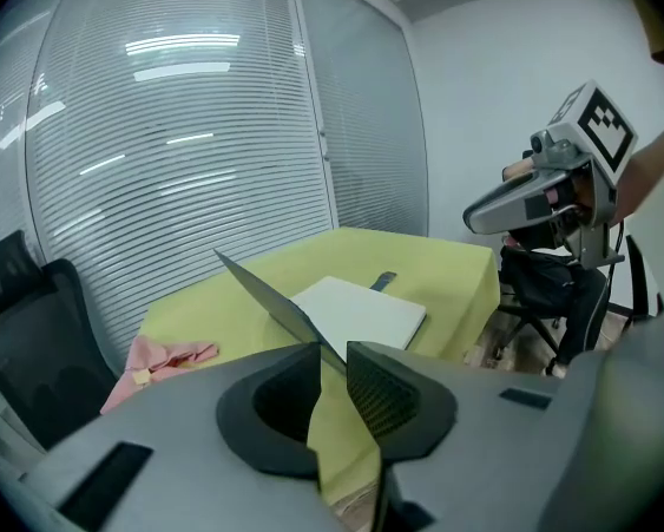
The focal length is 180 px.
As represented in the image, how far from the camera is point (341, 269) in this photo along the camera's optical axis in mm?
421

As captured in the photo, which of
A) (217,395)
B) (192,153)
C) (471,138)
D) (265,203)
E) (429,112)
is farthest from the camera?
(429,112)

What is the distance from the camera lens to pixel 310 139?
62.1 cm

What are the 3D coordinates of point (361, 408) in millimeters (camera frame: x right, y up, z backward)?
(16, -80, -85)

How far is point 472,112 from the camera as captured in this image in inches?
33.29

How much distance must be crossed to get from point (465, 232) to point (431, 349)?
1.532 metres

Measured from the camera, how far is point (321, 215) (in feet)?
2.433

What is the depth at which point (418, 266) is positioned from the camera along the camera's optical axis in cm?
37.3

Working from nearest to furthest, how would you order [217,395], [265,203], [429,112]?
[217,395] < [265,203] < [429,112]

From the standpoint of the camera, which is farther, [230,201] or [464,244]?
[230,201]

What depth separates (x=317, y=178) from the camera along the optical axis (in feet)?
2.262

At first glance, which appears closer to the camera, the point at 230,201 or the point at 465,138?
the point at 230,201

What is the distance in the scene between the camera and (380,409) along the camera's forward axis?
0.069m

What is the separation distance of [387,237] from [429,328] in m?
0.398

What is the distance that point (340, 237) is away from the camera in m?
0.651

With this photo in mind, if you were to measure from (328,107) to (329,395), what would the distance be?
0.966 meters

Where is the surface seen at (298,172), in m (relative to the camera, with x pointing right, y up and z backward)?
(-0.129, 0.361, -0.631)

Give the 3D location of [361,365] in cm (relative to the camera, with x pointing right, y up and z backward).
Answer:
(1.6, -5.5, -9.1)

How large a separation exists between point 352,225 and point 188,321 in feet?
2.542

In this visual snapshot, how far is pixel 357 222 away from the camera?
0.908 metres

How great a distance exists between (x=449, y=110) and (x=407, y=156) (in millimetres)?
606

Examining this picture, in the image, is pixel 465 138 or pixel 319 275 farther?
pixel 465 138

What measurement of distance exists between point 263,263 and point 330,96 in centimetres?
80.3
